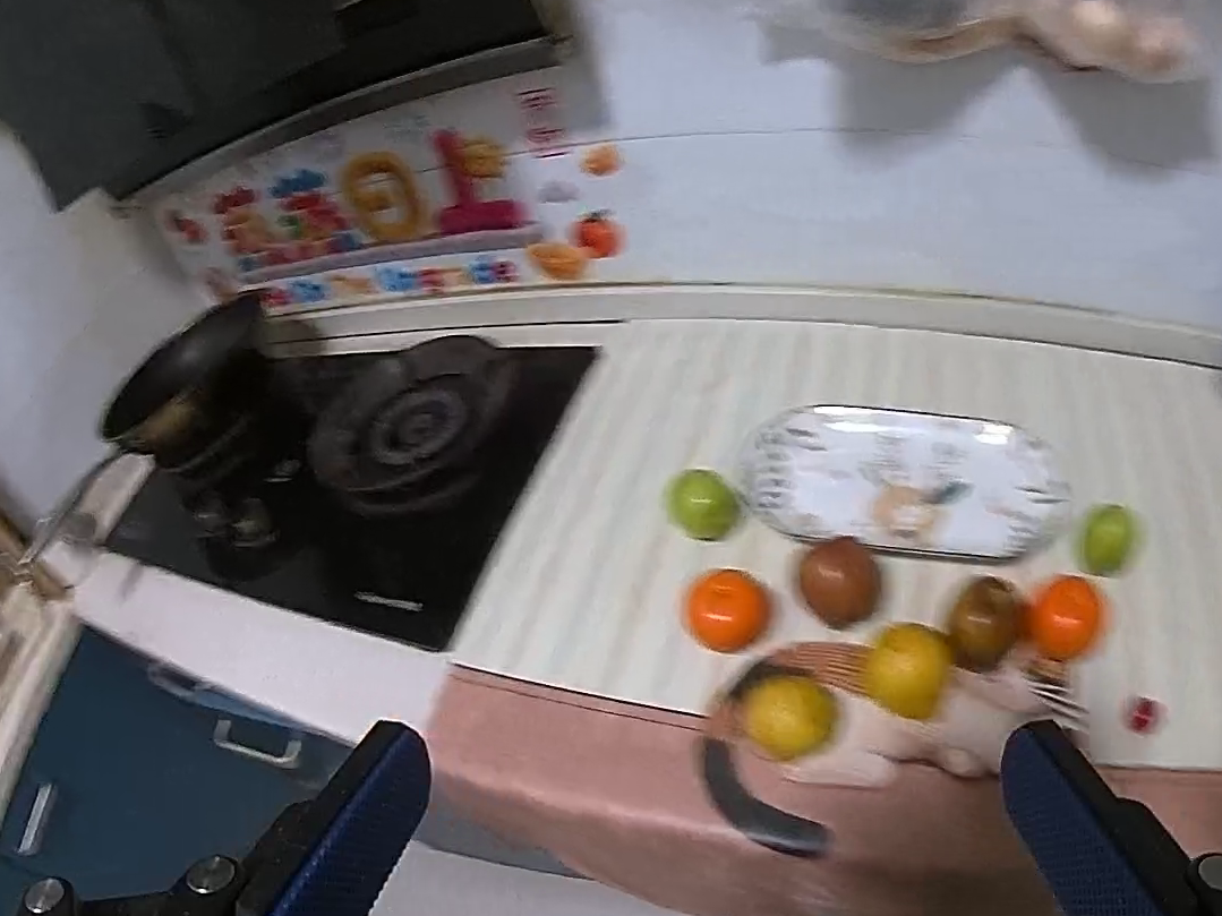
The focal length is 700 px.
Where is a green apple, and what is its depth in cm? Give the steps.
Position in the image: (699, 501)
Edge pixels: (674, 476), (729, 531)
Span in the image = sqrt((729 - 674)^2 + (531 - 476)^2) = 78 px
True span: about 6.3 cm
Depth = focal length * true span / span in the image = 700 * 6.3 / 78 = 56.5 cm
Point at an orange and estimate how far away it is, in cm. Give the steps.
Position in the image: (724, 608)
Edge pixels: (697, 639), (756, 579)
Span in the image = sqrt((756 - 697)^2 + (639 - 579)^2) = 84 px
True span: about 6.1 cm
Depth = focal length * true span / span in the image = 700 * 6.1 / 84 = 50.8 cm
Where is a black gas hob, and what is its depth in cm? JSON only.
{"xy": [278, 536], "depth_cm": 66.8}
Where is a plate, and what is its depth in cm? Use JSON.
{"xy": [894, 480], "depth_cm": 59.4}
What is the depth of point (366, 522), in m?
0.66
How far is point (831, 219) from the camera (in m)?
0.67
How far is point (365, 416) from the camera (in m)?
0.74
